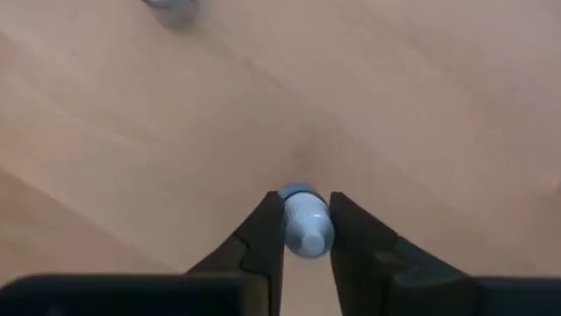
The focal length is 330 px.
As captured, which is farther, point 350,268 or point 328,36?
point 328,36

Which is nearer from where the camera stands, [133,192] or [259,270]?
[259,270]

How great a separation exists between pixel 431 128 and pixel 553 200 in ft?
0.23

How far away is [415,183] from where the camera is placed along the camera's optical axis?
0.15 m

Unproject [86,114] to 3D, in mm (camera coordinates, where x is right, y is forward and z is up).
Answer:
(-79, 131, 18)

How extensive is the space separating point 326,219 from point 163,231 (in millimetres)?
79

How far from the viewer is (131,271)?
0.455 feet

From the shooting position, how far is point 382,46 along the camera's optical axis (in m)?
0.14

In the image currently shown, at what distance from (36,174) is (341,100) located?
0.13 metres

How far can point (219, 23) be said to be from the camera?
5.24 inches

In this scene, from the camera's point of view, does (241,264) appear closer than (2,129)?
Yes

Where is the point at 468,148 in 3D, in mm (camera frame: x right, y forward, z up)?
(84, 148, 4)

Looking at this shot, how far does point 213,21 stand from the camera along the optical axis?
0.13 metres

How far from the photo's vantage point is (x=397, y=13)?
13.9cm

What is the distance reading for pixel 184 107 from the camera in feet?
0.44

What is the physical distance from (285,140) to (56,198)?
98 mm

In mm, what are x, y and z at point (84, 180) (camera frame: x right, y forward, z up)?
(-81, 133, -9)

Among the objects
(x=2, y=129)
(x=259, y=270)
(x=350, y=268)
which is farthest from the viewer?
(x=2, y=129)

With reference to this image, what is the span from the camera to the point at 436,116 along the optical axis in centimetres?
14.5

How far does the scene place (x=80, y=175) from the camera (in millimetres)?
133

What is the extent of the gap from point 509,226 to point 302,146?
105mm

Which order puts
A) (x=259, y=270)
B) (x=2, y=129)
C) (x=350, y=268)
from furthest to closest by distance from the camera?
1. (x=2, y=129)
2. (x=350, y=268)
3. (x=259, y=270)

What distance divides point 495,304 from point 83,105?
14.5cm
